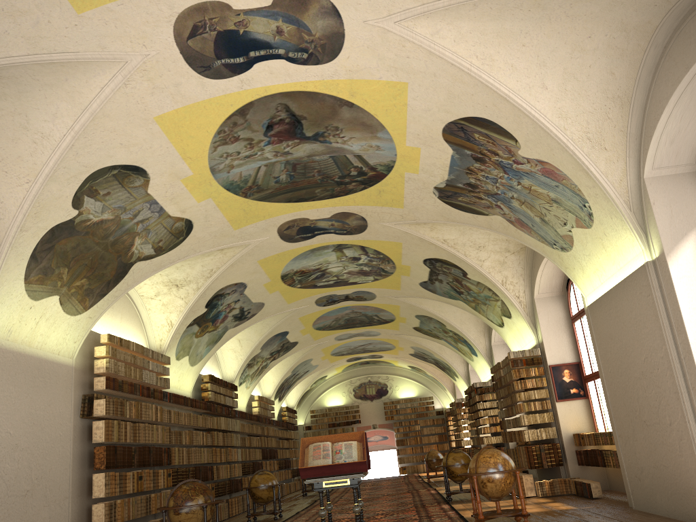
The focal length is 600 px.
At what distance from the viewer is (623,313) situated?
1080 centimetres

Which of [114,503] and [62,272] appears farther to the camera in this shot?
[114,503]

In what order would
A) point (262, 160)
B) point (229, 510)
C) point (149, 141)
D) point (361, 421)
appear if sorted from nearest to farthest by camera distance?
point (149, 141)
point (262, 160)
point (229, 510)
point (361, 421)

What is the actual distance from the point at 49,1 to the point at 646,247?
9.18 m

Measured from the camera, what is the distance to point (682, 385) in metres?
9.03

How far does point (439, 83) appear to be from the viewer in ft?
31.6

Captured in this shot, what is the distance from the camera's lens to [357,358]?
3873 centimetres

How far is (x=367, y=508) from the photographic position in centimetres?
1759

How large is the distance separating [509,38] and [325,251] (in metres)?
10.5

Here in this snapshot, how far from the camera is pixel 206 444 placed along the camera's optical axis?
19.8 meters

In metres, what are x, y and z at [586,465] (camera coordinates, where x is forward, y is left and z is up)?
(15.08, -5.96, -4.83)

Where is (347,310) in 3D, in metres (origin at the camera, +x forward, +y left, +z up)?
(25.90, 0.01, -1.63)

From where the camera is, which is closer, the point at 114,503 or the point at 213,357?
the point at 114,503

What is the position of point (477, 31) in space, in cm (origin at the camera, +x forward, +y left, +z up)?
(849, -182, 340)

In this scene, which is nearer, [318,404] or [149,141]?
[149,141]

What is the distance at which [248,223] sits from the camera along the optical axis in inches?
587

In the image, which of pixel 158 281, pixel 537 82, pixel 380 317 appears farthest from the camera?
pixel 380 317

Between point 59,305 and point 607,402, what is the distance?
11313 mm

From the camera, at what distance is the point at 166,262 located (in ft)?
47.6

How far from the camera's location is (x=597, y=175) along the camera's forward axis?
381 inches

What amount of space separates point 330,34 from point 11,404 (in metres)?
8.42

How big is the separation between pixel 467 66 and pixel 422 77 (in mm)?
825

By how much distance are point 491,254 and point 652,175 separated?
7.28 metres
